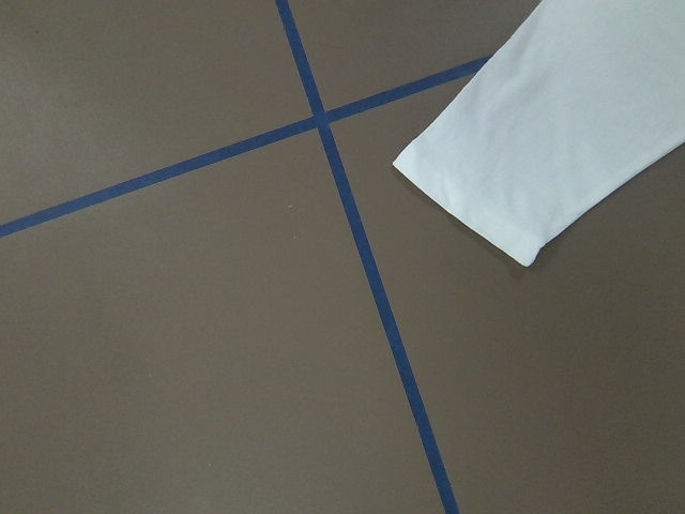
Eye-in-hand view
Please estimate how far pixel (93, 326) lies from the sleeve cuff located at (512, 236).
34 cm
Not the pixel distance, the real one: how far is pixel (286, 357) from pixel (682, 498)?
31 cm
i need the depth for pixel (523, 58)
40 cm
